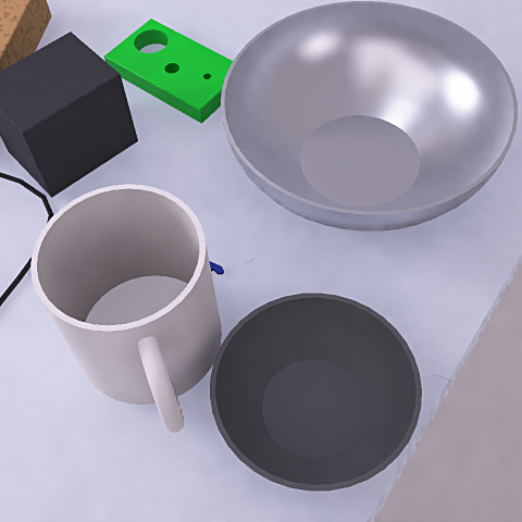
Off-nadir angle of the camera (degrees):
33 deg
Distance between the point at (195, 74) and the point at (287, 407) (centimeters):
26.5 centimeters
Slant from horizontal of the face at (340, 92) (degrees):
34 deg
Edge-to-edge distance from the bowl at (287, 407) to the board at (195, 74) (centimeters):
17.9 centimeters
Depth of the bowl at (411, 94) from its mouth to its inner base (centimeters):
6.0 centimeters
